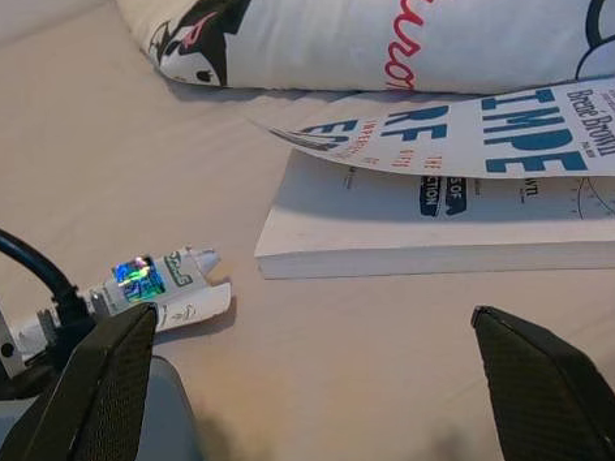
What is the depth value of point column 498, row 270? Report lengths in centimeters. 25.1 cm.
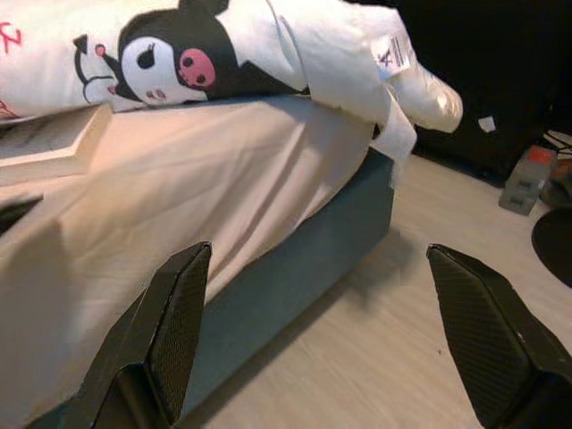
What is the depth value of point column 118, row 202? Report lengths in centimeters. 30.7 cm.
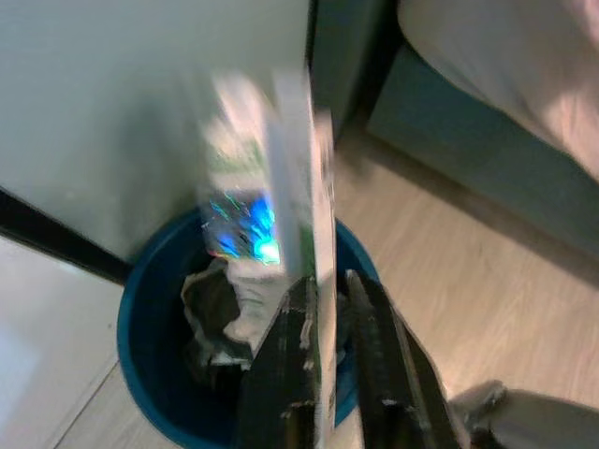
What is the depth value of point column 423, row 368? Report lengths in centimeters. 7.3 cm.
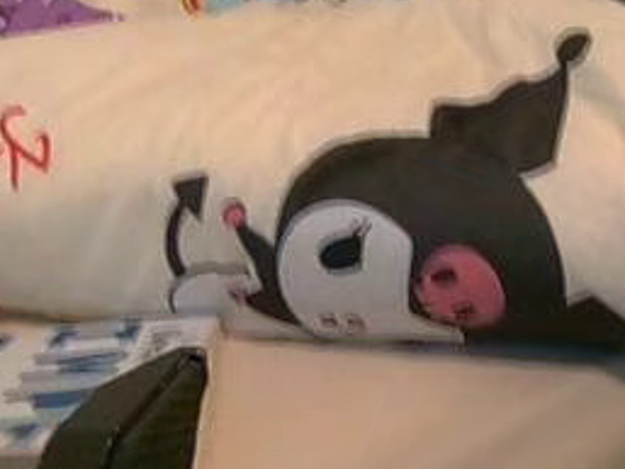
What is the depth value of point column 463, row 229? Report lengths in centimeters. 40.5 cm.
